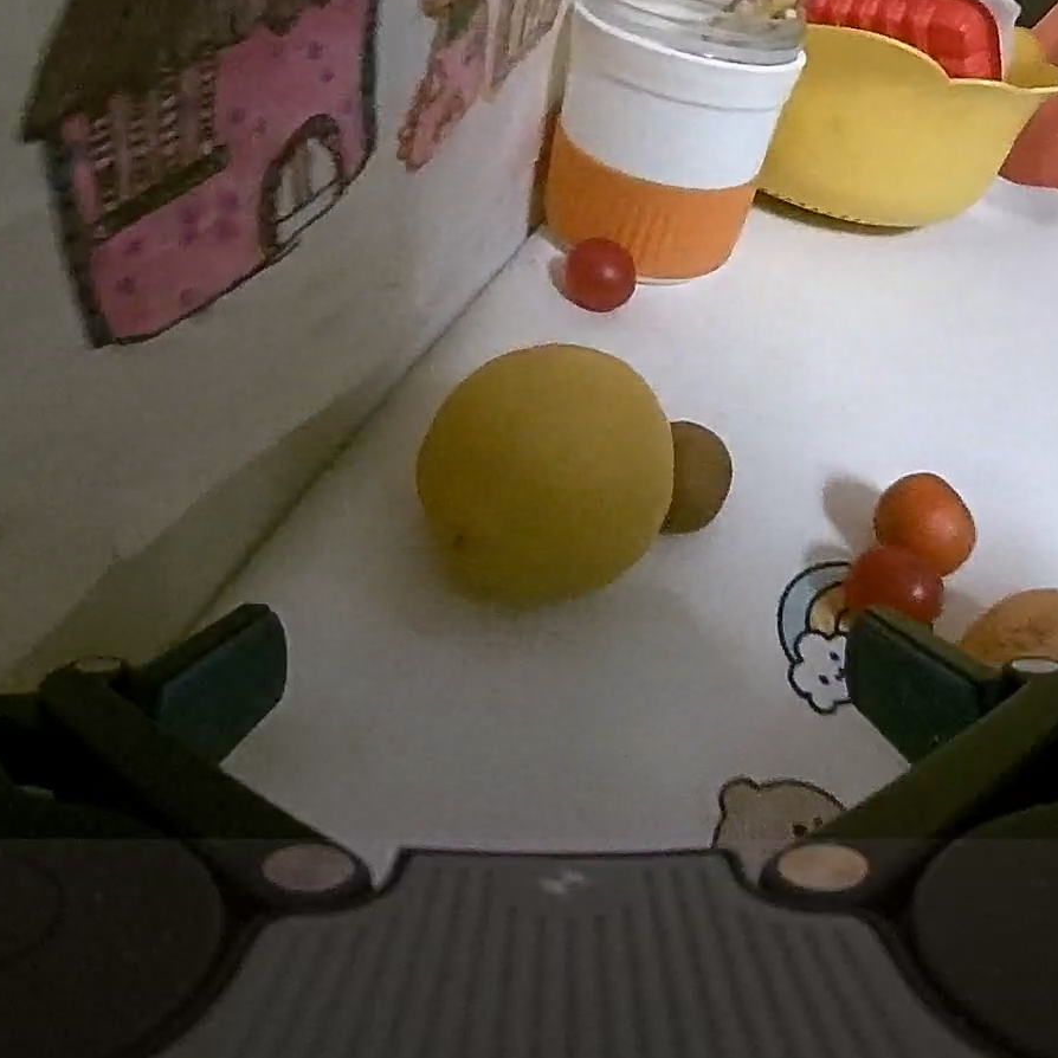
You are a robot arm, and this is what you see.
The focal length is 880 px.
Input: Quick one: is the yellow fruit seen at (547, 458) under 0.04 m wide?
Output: No
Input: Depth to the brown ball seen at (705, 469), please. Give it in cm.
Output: 22.4 cm
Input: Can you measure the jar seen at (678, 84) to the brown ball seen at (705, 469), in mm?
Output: 130 mm
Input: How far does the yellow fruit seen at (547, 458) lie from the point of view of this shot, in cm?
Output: 18.0 cm
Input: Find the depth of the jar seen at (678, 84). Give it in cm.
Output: 27.2 cm
